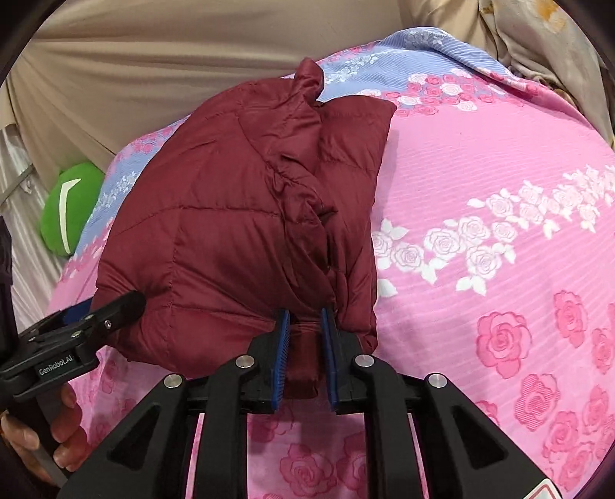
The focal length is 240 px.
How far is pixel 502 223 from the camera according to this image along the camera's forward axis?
4.93 inches

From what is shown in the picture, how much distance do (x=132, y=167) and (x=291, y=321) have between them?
2.401 ft

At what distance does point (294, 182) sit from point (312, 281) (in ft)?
0.166

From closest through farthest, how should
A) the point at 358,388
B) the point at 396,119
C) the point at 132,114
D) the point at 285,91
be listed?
the point at 358,388 → the point at 285,91 → the point at 396,119 → the point at 132,114

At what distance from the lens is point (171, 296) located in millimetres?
119

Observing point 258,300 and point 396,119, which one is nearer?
point 258,300

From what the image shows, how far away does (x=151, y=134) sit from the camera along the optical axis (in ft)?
1.765

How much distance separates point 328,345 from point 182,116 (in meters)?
0.741

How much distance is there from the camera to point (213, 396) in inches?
2.20

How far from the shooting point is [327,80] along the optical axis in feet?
1.309

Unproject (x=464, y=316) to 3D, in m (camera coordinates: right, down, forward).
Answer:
(0.080, 0.031, 0.101)

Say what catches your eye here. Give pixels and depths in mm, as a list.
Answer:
- maroon puffer jacket [238,230]: 116 mm
- rose-print bed cover [481,184]: 155 mm

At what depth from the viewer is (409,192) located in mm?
177

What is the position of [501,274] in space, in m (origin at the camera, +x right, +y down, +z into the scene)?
(0.112, 0.010, 0.105)

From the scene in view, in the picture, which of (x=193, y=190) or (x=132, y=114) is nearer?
(x=193, y=190)

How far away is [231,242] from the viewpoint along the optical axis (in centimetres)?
11.6

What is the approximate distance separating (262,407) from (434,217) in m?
0.157

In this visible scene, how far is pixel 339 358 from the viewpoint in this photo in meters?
0.078
